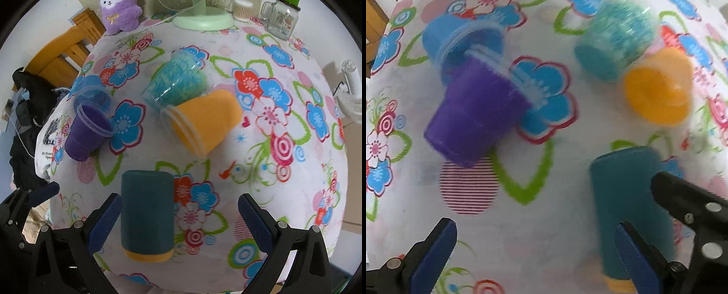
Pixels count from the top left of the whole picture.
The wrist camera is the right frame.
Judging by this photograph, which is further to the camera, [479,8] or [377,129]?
[479,8]

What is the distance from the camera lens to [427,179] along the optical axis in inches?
6.98

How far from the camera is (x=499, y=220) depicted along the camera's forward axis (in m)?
0.174

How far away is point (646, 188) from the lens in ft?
0.438

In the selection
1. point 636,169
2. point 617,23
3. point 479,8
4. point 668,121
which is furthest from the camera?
point 479,8

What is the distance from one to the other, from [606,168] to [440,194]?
150 millimetres

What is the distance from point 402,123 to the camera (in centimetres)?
18.8

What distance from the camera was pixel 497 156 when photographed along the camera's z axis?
0.187 metres

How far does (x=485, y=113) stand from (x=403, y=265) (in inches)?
4.21

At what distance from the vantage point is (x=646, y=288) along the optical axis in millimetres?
67

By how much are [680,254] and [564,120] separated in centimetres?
19.7

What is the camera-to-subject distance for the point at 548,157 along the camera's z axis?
190mm

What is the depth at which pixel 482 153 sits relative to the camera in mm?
159

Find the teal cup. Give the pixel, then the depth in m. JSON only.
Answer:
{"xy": [630, 210], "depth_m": 0.134}

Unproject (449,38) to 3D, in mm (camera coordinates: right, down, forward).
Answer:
(-75, -88, 136)

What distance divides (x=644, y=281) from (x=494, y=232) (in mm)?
138

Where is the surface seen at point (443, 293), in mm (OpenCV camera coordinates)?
(-101, 146, 151)

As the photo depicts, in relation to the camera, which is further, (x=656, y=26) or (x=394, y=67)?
(x=394, y=67)
